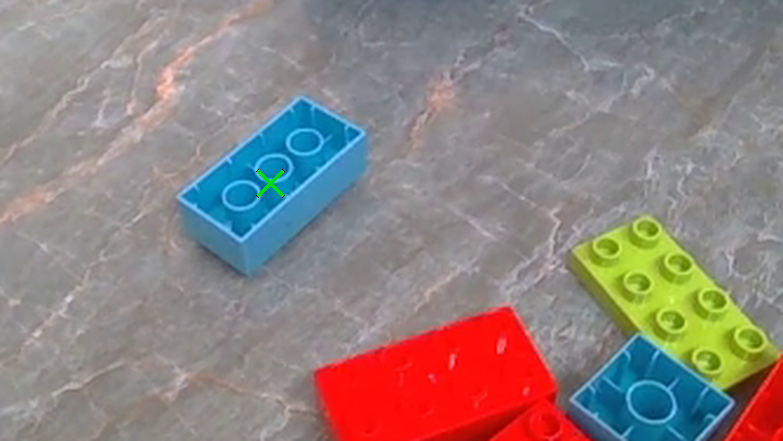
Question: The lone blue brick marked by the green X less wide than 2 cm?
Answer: no

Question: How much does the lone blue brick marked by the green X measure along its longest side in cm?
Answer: 6.8 cm

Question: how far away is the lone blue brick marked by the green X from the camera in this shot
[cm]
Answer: 31.3 cm

